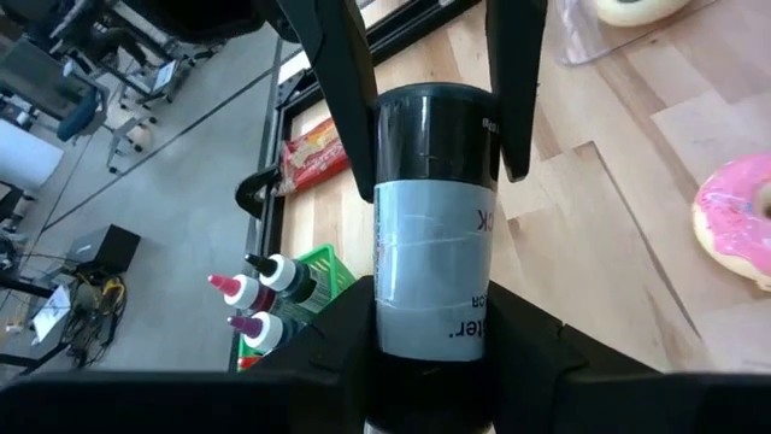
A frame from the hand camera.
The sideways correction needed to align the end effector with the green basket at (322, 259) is 3 in left.
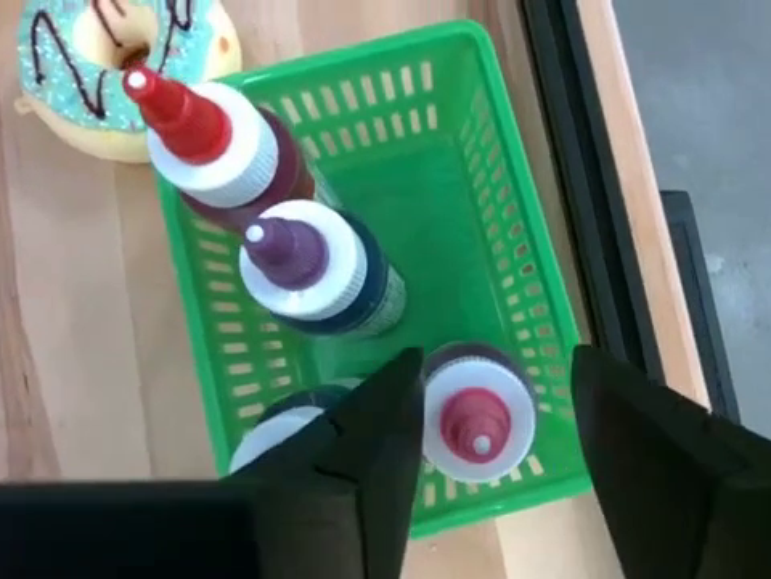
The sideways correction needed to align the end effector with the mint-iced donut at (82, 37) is 6 in left.
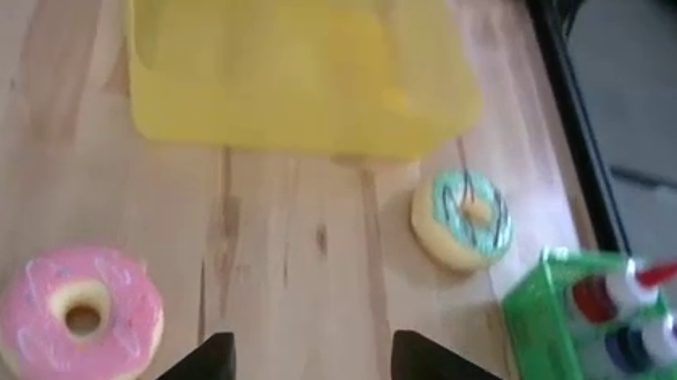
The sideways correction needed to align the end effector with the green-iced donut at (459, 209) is 5 in right.
